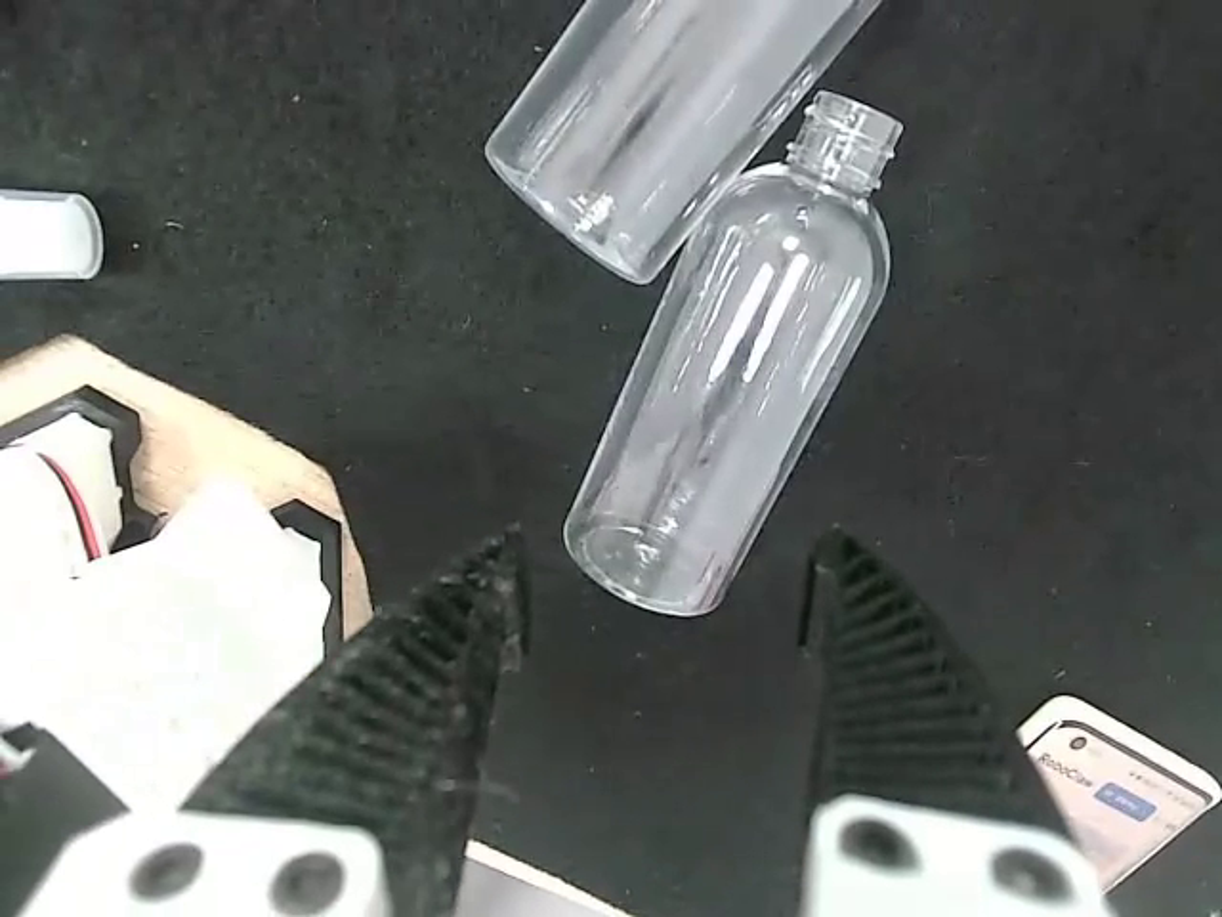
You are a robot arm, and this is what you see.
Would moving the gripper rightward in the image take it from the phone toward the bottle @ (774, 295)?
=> no
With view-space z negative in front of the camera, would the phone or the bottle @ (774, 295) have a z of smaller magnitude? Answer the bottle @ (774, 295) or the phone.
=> the bottle
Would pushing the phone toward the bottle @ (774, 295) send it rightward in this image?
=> no
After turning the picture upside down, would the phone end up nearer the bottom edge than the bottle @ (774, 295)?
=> no
